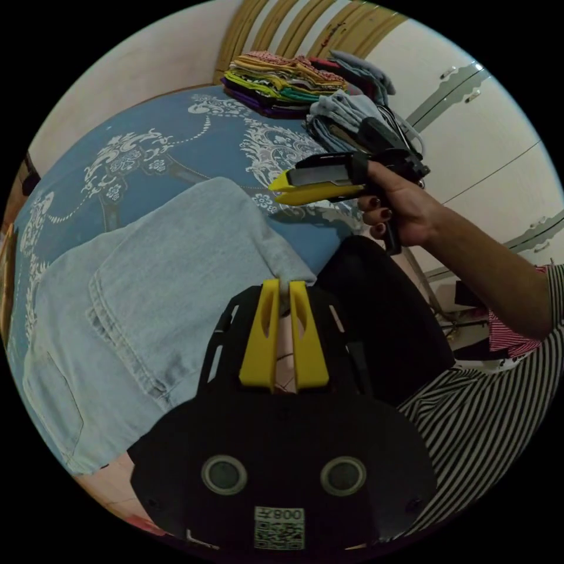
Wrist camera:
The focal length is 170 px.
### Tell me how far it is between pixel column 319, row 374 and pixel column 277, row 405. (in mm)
24 mm

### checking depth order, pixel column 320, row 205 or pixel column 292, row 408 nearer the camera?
Pixel column 292, row 408

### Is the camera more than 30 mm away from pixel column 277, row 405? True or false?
True

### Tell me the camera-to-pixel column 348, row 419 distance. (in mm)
44 mm

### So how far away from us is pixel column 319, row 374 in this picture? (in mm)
66 mm

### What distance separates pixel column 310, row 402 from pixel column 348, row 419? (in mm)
15 mm

